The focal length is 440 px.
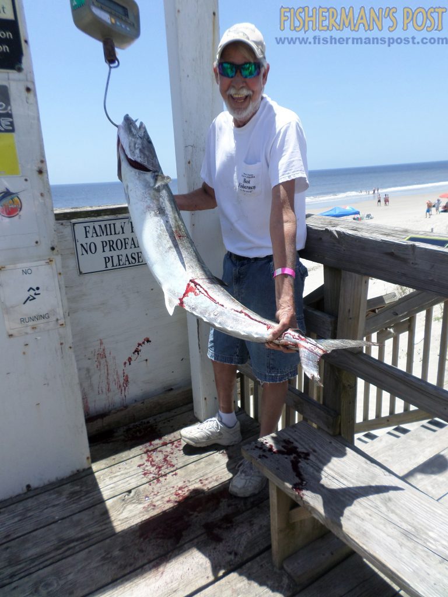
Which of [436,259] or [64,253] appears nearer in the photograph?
[436,259]

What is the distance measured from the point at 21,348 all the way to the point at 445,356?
298 cm

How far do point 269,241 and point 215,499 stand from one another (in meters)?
1.43

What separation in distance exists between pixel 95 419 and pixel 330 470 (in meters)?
1.72

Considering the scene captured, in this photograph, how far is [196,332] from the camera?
2.97 meters

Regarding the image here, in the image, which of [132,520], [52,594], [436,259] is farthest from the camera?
[132,520]

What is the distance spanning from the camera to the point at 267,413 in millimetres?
2414

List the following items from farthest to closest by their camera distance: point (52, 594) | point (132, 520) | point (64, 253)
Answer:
point (64, 253) > point (132, 520) > point (52, 594)

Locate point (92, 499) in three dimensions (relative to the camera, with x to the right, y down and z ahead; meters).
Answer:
(-0.73, 1.12, 2.45)

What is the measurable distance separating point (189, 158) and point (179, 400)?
1.75 meters

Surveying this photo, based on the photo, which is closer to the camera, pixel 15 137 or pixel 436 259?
pixel 436 259

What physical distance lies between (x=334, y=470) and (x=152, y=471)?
1193mm

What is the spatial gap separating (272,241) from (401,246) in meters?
0.56

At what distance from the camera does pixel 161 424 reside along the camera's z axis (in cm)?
312

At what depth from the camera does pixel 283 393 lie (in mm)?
2395

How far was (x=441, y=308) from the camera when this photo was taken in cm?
880

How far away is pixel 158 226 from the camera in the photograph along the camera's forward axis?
6.98 ft

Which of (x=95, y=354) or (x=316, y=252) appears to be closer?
(x=316, y=252)

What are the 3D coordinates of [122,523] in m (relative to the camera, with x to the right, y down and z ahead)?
(-0.52, 1.16, 2.27)

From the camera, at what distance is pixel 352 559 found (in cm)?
203

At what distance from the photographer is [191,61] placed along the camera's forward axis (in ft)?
8.31

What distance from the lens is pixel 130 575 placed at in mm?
1976

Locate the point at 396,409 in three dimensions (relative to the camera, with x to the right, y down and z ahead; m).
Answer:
(2.04, 1.31, 5.20)
